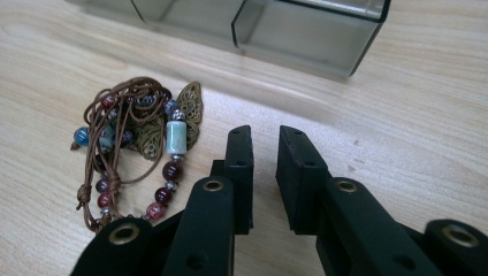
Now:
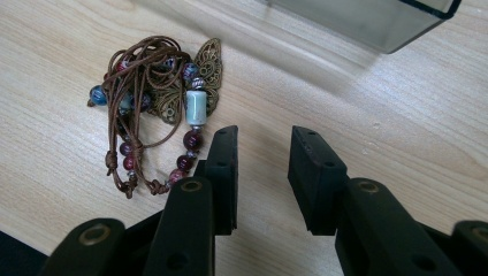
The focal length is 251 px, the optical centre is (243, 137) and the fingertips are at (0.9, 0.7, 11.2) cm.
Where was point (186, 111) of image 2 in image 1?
[166, 141]
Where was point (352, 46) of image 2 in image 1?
[318, 78]
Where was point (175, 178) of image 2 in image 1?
[152, 212]
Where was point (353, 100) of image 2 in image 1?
[331, 123]
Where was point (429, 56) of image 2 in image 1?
[389, 80]
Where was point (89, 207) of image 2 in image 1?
[50, 260]
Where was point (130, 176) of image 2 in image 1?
[103, 214]
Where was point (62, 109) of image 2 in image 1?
[45, 155]
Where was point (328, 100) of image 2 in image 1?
[307, 125]
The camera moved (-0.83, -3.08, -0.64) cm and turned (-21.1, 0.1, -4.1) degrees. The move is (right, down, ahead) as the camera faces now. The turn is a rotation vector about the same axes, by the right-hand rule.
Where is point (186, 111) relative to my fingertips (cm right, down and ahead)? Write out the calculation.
Same point in image 1: (166, 141)
Lens distortion: small
With the camera's turn undone = (166, 141) rotated by (21.1, -0.1, 4.1) degrees = (164, 39)
Shift in y = 39 - 111 = -72 px
Pixels from centre = 39 - 137 = -98 px
Depth = (focal length · move down - pixels from centre · move ahead) / shift = (251 · (-3.08) - (-98) · (-0.64)) / (-72) = (-773.08 - 62.72) / (-72) = -835.8 / (-72) = 11.6 cm
Right of the camera = (x - centre x) · depth / focal length = (186 - 243) · 11.6 / 251 = -2.6 cm
Down from the camera = (y - centre y) · depth / focal length = (111 - 137) · 11.6 / 251 = -1.2 cm
Offset = (right, down, depth) - fingertips = (-2.6, -1.2, 11.6) - (0.9, 0.7, 11.2) = (-3.5, -1.9, 0.4) cm
Between the fingers? maybe
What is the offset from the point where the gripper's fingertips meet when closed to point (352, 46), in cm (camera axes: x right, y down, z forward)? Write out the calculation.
Same point in image 1: (318, 78)
Lens distortion: small
With the camera's turn undone = (318, 78) rotated by (21.1, -0.1, 4.1) degrees = (339, -27)
Shift in y = -27 - 46 = -73 px
Pixels from centre = -27 - 137 = -164 px
Depth = (focal length · move down - pixels from centre · move ahead) / shift = (251 · (-3.08) - (-164) · (-0.64)) / (-73) = (-773.08 - 104.96) / (-73) = -878.04 / (-73) = 12.0 cm
Right of the camera = (x - centre x) · depth / focal length = (352 - 243) · 12.0 / 251 = 5.2 cm
Down from the camera = (y - centre y) · depth / focal length = (46 - 137) · 12.0 / 251 = -4.4 cm
Offset = (right, down, depth) - fingertips = (5.2, -4.4, 12.0) - (0.9, 0.7, 11.2) = (4.3, -5.1, 0.8) cm
Between the fingers? no
